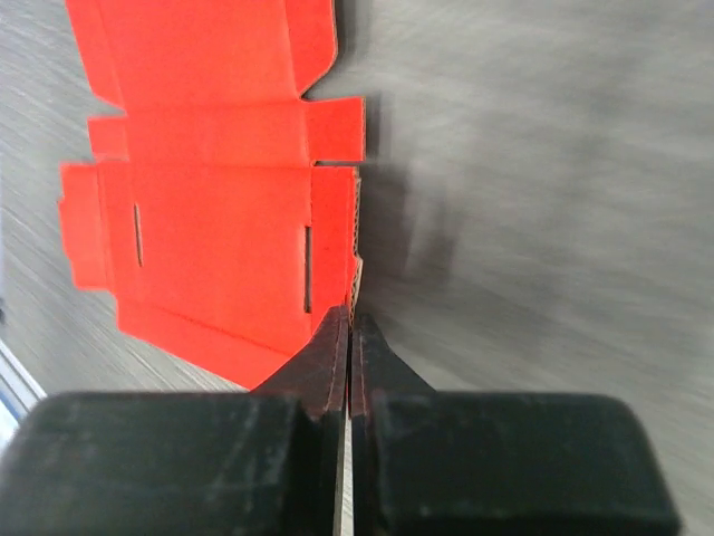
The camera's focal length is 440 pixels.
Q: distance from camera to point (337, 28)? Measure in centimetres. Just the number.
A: 14.0
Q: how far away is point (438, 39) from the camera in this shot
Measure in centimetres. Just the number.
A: 12.3
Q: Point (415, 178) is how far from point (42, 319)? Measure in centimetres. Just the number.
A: 32.3
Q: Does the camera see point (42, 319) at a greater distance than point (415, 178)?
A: Yes.
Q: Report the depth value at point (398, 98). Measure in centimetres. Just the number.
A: 13.3
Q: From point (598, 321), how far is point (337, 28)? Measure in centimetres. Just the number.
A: 11.8
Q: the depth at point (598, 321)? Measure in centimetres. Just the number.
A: 11.4
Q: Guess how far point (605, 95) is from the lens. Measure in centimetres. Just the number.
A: 10.4
